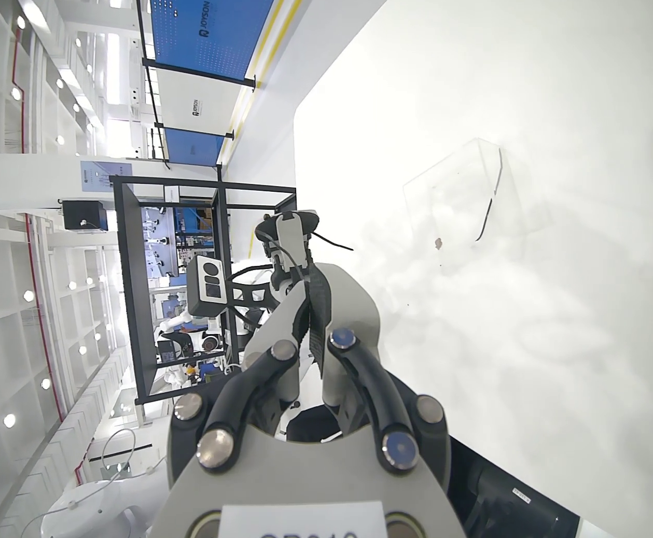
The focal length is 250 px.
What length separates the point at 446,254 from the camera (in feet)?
1.001

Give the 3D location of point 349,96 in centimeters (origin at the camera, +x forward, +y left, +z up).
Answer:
(44.2, -4.1, 31.4)

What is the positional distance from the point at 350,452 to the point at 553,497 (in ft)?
1.011

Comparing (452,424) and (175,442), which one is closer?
(175,442)

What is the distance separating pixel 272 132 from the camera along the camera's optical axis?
236.8 centimetres

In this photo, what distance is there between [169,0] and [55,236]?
370.4 centimetres

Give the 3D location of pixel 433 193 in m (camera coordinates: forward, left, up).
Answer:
(0.312, -0.133, 0.092)

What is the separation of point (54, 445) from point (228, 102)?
4.720 metres

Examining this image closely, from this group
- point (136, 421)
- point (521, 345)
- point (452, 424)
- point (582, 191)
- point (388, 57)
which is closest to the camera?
point (582, 191)

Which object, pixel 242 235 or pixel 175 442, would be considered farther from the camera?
pixel 242 235

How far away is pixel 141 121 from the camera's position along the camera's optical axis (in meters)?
3.964

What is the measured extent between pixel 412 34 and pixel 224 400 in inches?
17.66

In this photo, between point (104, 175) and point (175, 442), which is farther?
point (104, 175)

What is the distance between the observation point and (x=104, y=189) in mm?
3299

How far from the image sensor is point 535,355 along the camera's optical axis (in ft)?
0.757

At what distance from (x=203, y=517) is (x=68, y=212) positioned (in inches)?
177.07

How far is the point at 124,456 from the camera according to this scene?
3.307 meters

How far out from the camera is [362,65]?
1.320ft

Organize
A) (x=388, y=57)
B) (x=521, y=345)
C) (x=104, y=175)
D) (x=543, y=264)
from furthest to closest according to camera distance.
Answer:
(x=104, y=175), (x=388, y=57), (x=521, y=345), (x=543, y=264)

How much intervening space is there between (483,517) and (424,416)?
79.1 centimetres

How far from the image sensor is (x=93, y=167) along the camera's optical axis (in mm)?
3192

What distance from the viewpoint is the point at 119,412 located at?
3.784 m

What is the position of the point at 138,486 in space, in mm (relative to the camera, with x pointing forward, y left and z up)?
(356, 291, -340)
